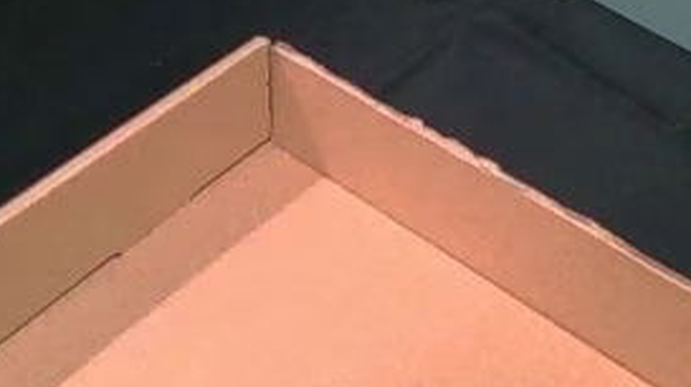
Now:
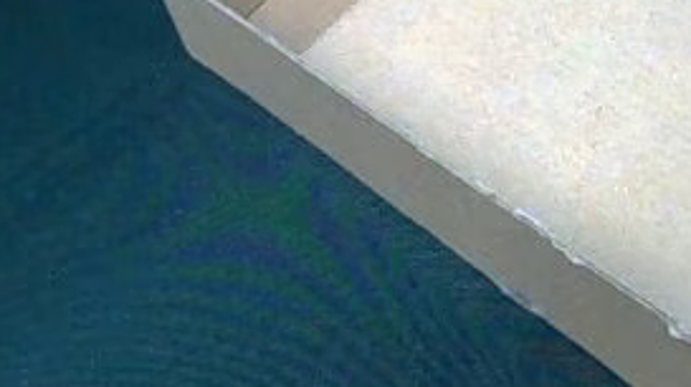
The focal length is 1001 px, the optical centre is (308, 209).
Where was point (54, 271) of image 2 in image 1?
out of view
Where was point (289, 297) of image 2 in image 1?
out of view
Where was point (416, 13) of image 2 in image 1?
out of view
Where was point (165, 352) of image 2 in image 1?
out of view
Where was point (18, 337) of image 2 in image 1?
out of view
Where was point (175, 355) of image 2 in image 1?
out of view
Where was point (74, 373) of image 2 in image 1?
out of view
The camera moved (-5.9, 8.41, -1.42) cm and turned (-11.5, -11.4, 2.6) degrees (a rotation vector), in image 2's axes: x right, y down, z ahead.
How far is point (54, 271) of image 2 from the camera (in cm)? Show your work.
In image 1: out of view, so can't triangulate
Depth by eye ≈ 24.7 cm
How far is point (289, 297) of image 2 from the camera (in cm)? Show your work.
In image 1: out of view, so can't triangulate
Depth by eye ≈ 23.4 cm
